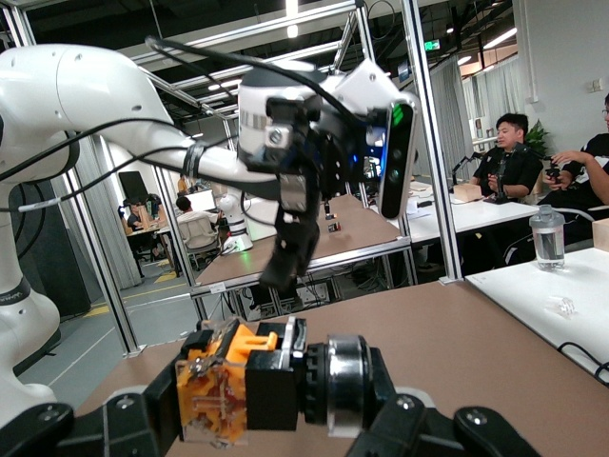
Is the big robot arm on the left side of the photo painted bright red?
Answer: No, the arm on the left is white.
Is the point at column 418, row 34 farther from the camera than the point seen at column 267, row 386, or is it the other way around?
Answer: the point at column 418, row 34
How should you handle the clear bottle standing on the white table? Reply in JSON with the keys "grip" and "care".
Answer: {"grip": "close gently around the middle of the body", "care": "keep it upright and avoid squeezing hard, in case it holds liquid"}
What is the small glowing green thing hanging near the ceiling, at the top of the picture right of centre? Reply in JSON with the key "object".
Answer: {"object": "exit sign"}
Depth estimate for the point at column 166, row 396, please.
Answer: 12.1 centimeters
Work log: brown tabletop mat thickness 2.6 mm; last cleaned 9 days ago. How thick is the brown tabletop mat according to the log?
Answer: 2.6 mm
